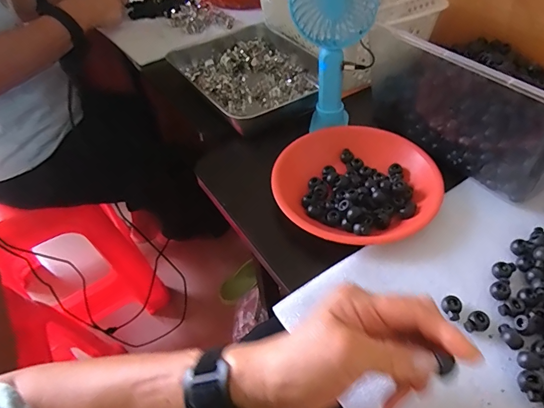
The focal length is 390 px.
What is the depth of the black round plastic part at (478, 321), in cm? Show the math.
Opposite edges: (463, 324), (490, 324)
Real span: about 2.3 cm
Apparent span = 490 - 463 = 27 px
Distance from the camera = focal length * real span / apparent span = 390 * 2.3 / 27 = 33.2 cm
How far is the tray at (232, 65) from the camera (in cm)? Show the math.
Opposite edges: (165, 57), (317, 91)
Real span: about 26.5 cm
Apparent span = sqrt((317 - 165)^2 + (91 - 57)^2) = 156 px
Distance from the camera = focal length * real span / apparent span = 390 * 26.5 / 156 = 66.2 cm
